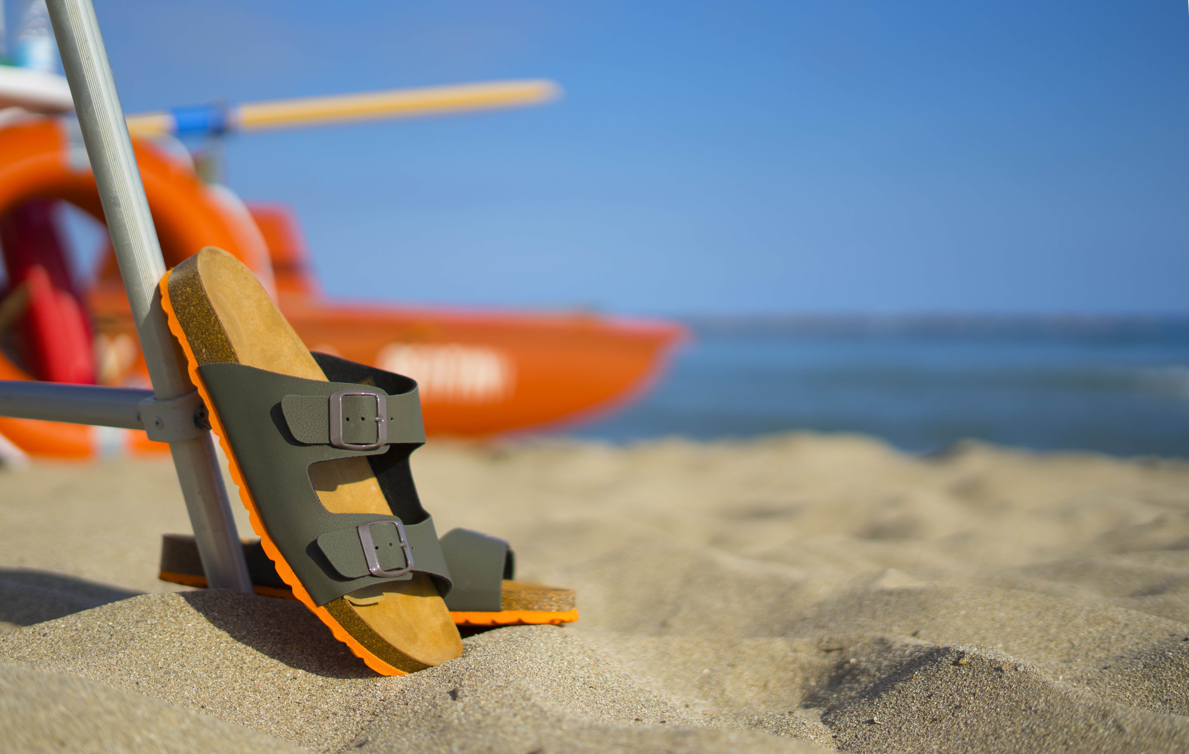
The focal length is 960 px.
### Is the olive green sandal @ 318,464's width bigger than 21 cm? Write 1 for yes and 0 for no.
0

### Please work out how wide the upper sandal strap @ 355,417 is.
3.5 cm

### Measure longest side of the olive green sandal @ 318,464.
25.6 cm

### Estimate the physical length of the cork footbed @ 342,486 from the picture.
26.0 cm

